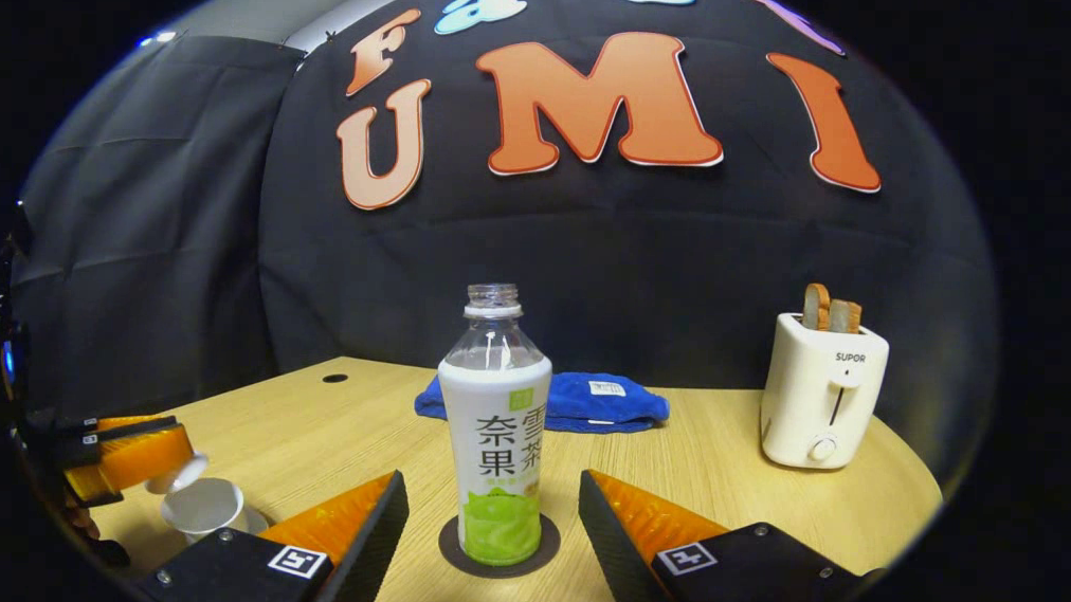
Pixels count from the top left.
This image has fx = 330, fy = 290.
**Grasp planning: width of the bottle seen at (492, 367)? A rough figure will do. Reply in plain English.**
To grasp the bottle seen at (492, 367), the gripper must open about 44 mm.

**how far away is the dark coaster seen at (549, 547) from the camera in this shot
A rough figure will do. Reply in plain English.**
The depth of the dark coaster seen at (549, 547) is 189 mm.

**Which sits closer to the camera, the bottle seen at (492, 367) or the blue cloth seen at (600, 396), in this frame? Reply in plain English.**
The nearer to the camera, of the bottle seen at (492, 367) and the blue cloth seen at (600, 396), is the bottle.

